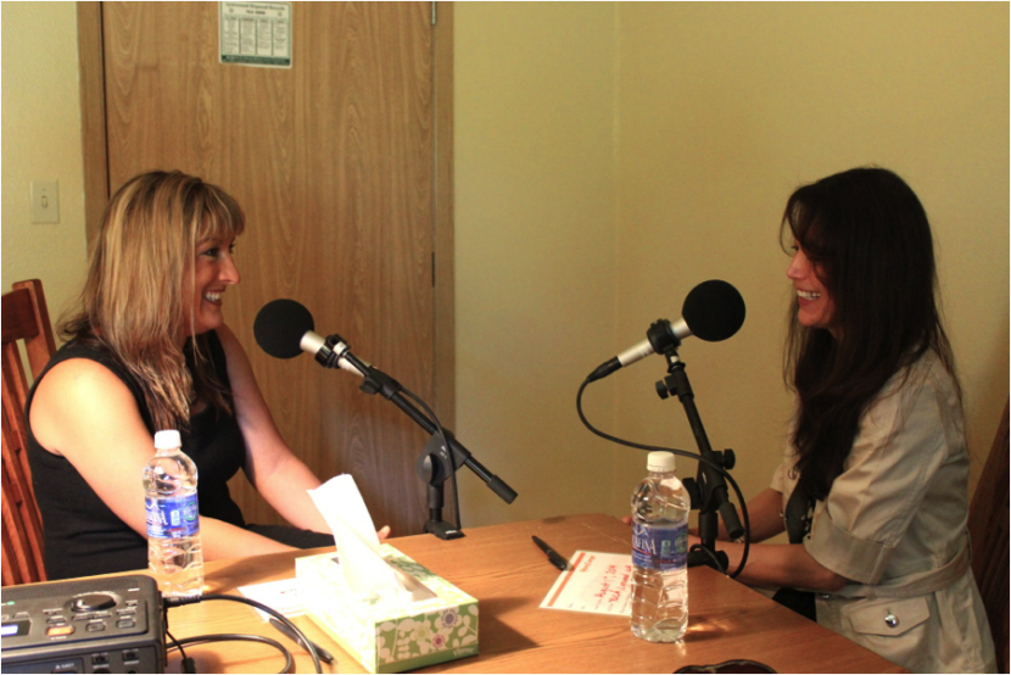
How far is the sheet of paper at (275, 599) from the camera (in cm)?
114.3
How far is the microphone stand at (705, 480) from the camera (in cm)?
124.5
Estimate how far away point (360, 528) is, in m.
1.014
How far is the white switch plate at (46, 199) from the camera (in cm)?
243.0
